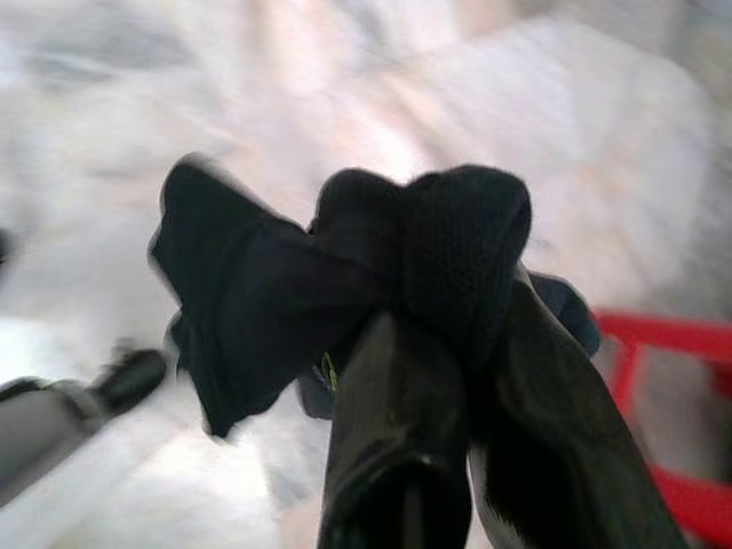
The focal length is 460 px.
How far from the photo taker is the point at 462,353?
63 millimetres

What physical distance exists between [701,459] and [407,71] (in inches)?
37.01

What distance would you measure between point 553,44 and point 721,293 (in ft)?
2.195

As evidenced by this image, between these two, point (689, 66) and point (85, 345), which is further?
point (689, 66)

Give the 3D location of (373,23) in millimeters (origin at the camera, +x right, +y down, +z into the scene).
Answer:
(17, -470, 874)

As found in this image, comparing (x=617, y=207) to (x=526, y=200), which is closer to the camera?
(x=526, y=200)

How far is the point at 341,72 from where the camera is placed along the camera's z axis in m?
0.851

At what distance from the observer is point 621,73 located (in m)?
0.996

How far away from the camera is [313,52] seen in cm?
84.2

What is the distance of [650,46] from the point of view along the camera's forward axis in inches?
40.31

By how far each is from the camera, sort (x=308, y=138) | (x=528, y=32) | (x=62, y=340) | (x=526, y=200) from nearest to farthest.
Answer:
1. (x=526, y=200)
2. (x=62, y=340)
3. (x=308, y=138)
4. (x=528, y=32)

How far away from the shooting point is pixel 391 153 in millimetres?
860

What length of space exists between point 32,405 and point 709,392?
3.583 feet

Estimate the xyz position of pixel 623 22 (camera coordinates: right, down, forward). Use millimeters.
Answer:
(575, -548, 1011)

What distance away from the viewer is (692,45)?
41.70 inches

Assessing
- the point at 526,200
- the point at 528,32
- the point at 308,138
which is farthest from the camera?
the point at 528,32

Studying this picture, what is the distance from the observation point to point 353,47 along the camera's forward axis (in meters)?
0.861

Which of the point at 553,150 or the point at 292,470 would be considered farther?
the point at 553,150

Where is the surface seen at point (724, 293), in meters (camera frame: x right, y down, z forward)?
(0.813, 0.053, 1.029)

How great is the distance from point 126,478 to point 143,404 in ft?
0.361

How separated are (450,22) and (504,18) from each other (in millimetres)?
124

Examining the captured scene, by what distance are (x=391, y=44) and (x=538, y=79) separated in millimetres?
316

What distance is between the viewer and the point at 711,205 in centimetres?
103.7
